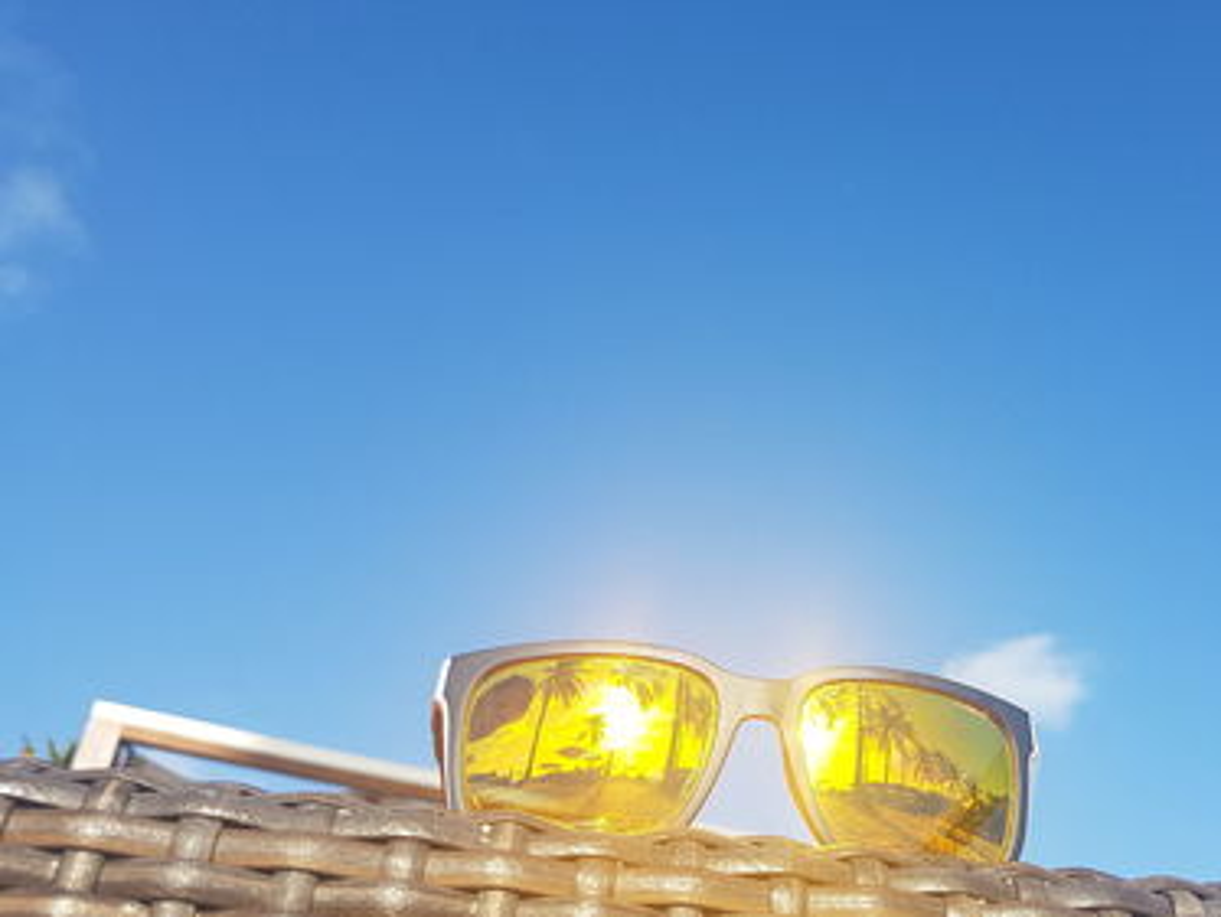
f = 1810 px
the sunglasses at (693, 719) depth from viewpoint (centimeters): 44.0
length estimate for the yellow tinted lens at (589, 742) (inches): 2.3
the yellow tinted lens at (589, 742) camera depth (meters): 0.415
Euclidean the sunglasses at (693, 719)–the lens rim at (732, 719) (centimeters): 1.0
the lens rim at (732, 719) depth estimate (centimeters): 44.2
